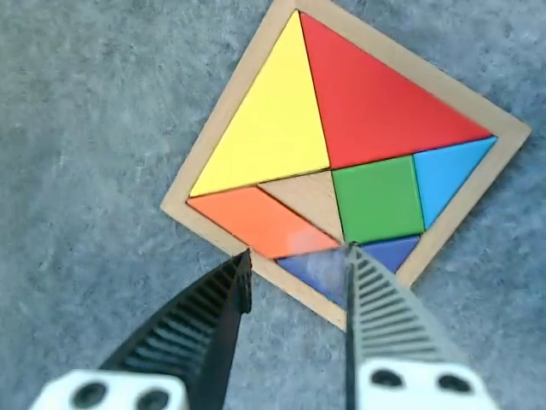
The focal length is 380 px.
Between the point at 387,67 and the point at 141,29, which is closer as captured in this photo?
the point at 387,67

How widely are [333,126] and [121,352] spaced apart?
0.123m

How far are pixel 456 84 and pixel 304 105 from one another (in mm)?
65

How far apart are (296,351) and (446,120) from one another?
132mm

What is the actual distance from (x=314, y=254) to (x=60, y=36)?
6.47 inches

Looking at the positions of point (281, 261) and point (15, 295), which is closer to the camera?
point (281, 261)

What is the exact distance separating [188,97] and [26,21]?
0.092m

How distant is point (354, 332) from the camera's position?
0.294 feet

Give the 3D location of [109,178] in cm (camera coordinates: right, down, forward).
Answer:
(-8.5, -1.4, 20.0)

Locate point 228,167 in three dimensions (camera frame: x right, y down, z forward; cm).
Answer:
(-2.2, -1.8, 18.2)

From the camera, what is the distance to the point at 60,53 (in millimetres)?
191

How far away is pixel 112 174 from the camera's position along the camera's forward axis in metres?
0.199

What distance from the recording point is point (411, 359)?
8.0cm

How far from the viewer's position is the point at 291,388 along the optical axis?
0.204 metres

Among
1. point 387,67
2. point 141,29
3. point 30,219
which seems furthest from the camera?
point 30,219

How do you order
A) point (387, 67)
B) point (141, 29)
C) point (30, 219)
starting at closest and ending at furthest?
point (387, 67) → point (141, 29) → point (30, 219)

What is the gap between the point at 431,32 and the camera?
164mm

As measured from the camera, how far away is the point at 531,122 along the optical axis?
0.165 meters

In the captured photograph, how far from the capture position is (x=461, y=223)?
176 mm

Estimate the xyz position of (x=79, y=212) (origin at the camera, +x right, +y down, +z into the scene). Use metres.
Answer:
(-0.103, 0.003, 0.206)

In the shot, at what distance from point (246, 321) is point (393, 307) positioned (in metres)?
0.119

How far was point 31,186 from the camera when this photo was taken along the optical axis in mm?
207

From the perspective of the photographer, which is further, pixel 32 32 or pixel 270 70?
pixel 32 32
